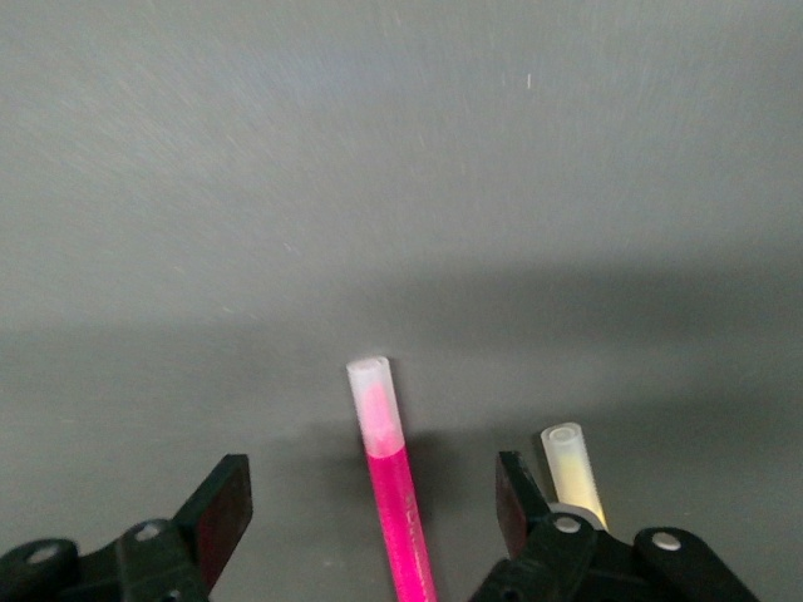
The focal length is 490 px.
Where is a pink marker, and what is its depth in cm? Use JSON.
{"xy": [369, 375], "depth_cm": 18.6}
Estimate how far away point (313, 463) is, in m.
0.20
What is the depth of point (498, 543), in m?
0.21
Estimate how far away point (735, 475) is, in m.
0.20
